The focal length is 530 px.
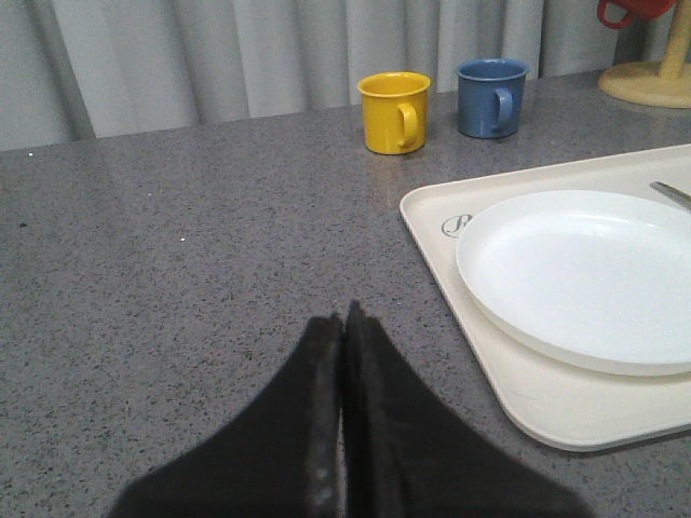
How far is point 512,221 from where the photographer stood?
1.367 feet

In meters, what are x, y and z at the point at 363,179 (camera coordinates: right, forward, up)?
(0.017, 0.526, 0.055)

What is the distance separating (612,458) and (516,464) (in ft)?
0.760

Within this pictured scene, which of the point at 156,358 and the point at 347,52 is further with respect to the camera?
the point at 347,52

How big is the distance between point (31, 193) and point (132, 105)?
0.565 ft

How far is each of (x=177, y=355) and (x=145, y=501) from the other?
0.978 feet

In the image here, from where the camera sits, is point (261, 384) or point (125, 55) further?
point (125, 55)

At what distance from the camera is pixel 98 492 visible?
26.1cm

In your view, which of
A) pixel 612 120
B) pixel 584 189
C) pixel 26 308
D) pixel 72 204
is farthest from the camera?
pixel 612 120

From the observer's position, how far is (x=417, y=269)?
394 mm

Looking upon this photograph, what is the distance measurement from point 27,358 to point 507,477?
0.365 metres

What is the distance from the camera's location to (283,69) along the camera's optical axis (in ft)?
2.216

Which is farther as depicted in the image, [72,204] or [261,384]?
[72,204]

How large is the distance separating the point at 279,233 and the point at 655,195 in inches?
12.64

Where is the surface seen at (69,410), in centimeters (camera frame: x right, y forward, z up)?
(-15.8, 30.6, -10.1)

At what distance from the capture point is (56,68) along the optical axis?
0.650 meters

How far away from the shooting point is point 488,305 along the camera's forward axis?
32.5 centimetres

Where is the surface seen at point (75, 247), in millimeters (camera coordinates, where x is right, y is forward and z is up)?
(-232, 457, -11)

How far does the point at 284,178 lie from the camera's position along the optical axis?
542 millimetres

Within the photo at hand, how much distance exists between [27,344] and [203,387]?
0.138 m

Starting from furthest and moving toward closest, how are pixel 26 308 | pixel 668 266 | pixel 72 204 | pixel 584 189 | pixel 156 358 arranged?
1. pixel 72 204
2. pixel 584 189
3. pixel 26 308
4. pixel 668 266
5. pixel 156 358

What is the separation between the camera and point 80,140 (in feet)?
2.277

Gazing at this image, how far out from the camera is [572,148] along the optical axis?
549 millimetres
